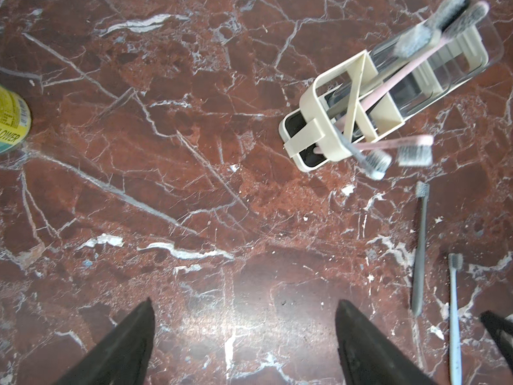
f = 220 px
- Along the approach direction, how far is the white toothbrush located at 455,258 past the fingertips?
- approximately 7 inches
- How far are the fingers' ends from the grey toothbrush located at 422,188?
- approximately 15 inches
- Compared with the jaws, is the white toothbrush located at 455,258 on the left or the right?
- right
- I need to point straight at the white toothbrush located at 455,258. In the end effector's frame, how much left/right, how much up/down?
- right: 13 inches; down: 6 inches
